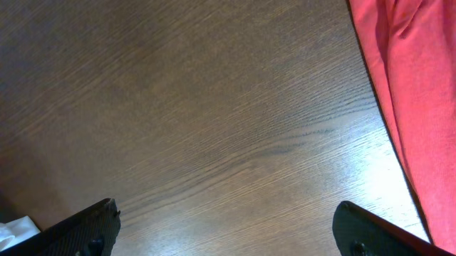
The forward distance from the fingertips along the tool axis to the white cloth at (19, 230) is 16.9 cm.
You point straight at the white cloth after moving 30.3 cm left and 20.6 cm down.
